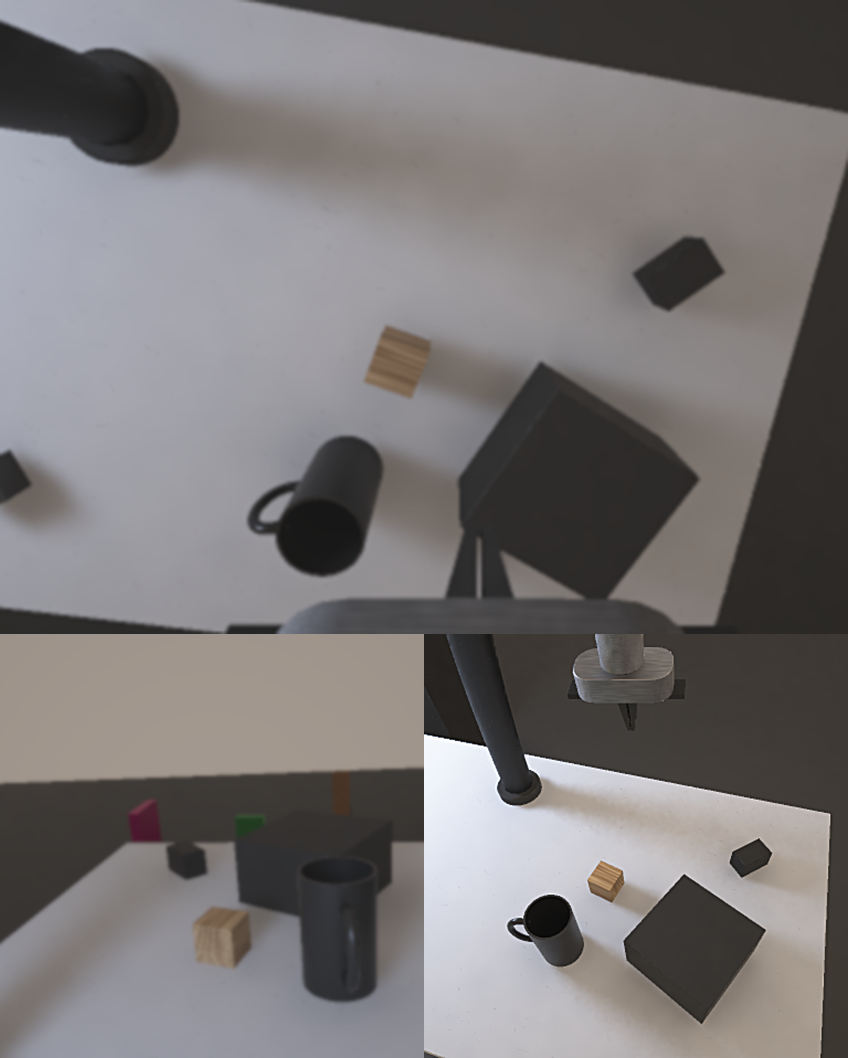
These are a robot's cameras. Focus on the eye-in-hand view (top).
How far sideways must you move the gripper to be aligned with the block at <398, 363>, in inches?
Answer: Left: 2.6 inches
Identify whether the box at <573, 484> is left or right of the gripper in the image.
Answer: Right
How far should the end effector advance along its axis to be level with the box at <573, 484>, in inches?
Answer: 9.4 inches
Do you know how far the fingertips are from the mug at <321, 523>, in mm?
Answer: 348 millimeters
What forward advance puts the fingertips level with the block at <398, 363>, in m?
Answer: 0.279 meters
